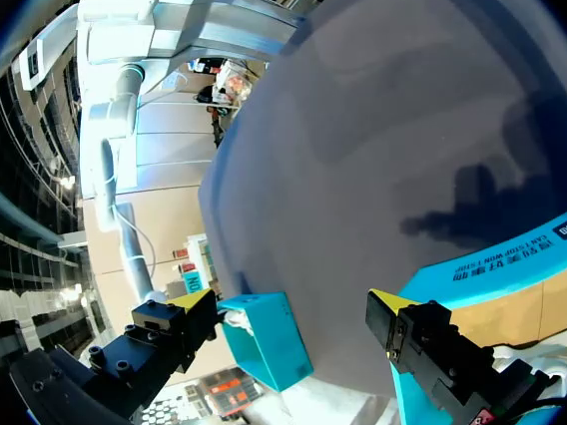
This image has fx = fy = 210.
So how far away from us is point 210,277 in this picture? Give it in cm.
The z-distance from the camera to point 210,277 is 196.2cm.

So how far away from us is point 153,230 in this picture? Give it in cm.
The z-distance from the camera to point 153,230 is 199.8cm.

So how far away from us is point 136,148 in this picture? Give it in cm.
The z-distance from the camera to point 136,148 is 163.2cm.

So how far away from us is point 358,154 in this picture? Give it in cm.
The z-distance from the camera to point 358,154 is 35.6cm.

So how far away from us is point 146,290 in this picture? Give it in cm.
The z-distance from the camera to point 146,290 is 60.3cm.

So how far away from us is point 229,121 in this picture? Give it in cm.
The z-distance from the camera to point 229,121 is 251.8cm.

